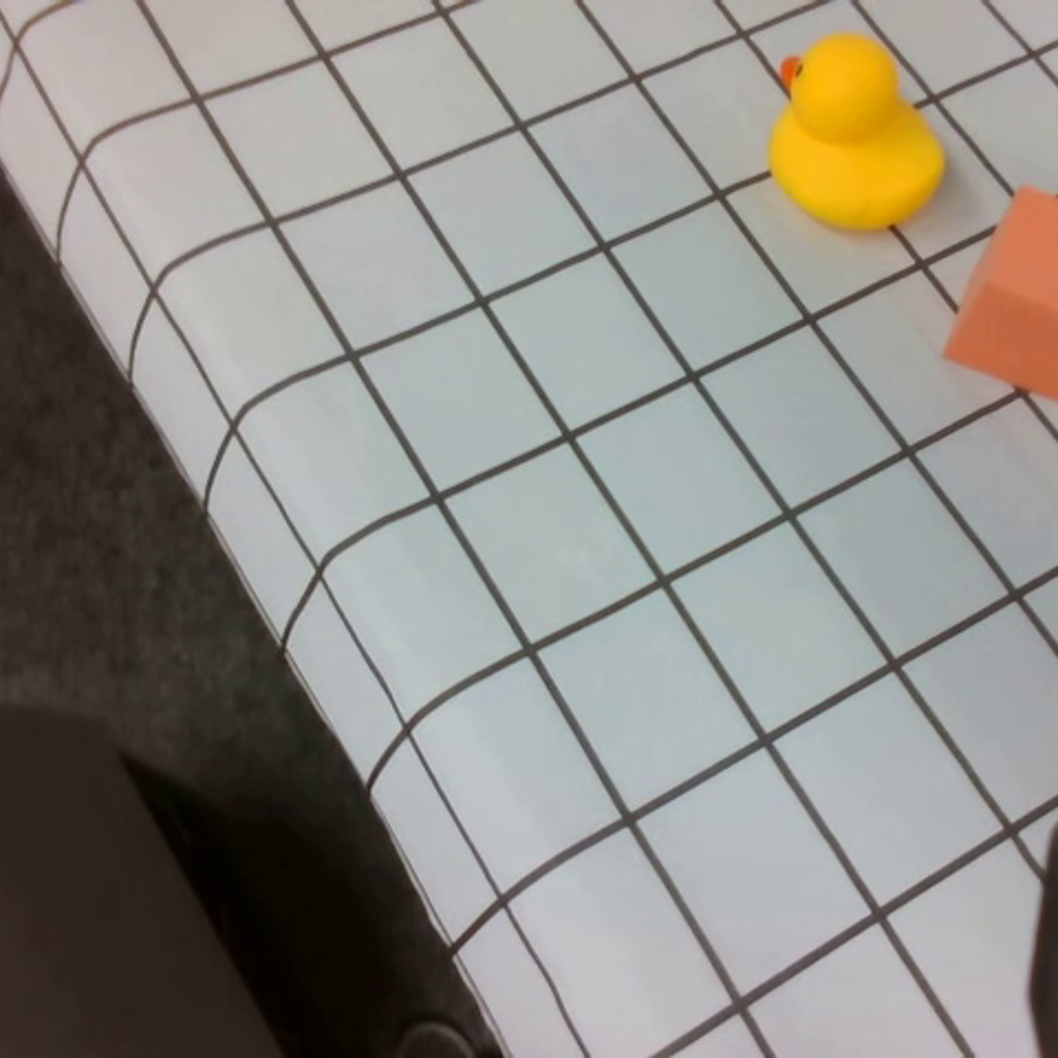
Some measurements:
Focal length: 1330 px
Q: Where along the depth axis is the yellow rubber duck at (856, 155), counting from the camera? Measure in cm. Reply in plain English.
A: Seen from the camera, the yellow rubber duck at (856, 155) lies at a depth of 38.1 cm.
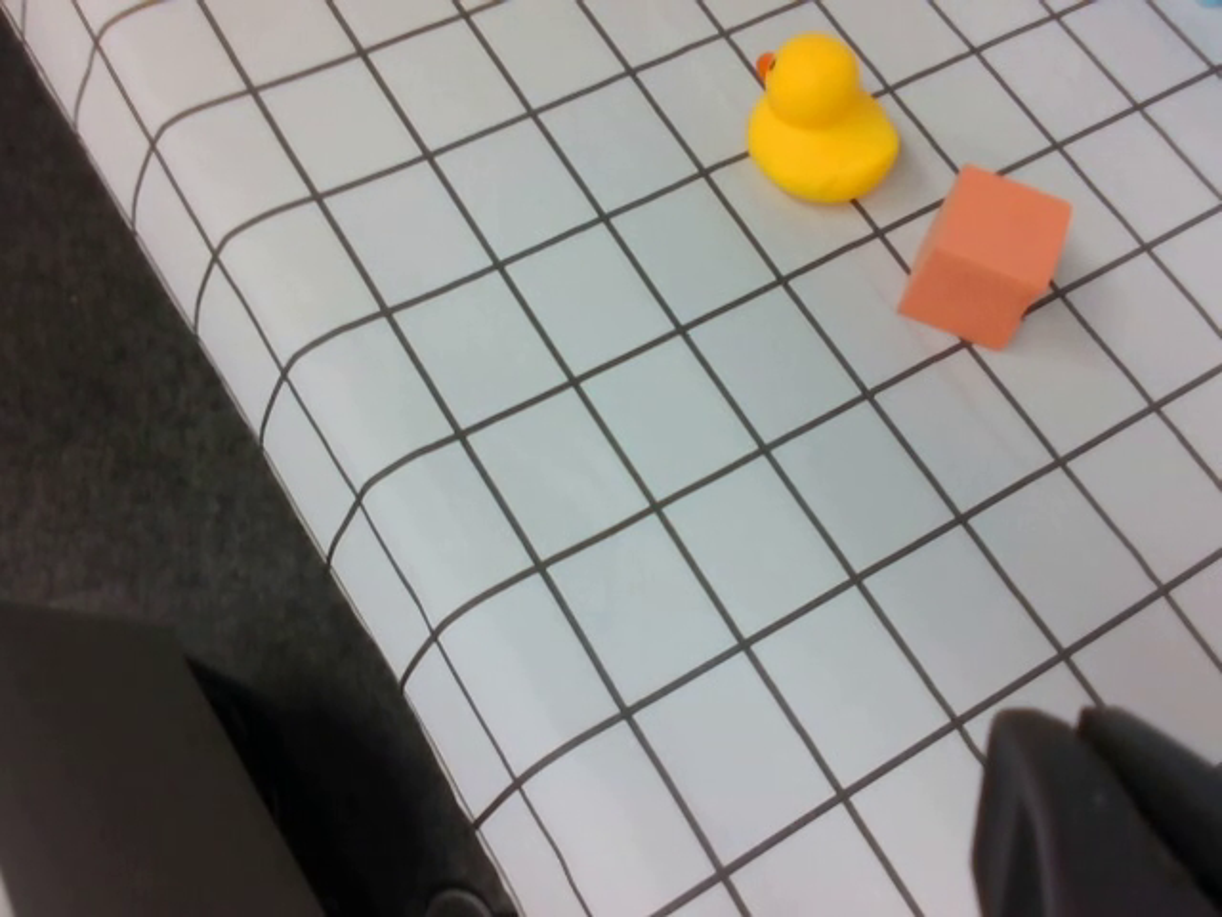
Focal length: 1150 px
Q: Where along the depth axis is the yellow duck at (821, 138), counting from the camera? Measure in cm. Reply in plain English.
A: Seen from the camera, the yellow duck at (821, 138) lies at a depth of 38.2 cm.
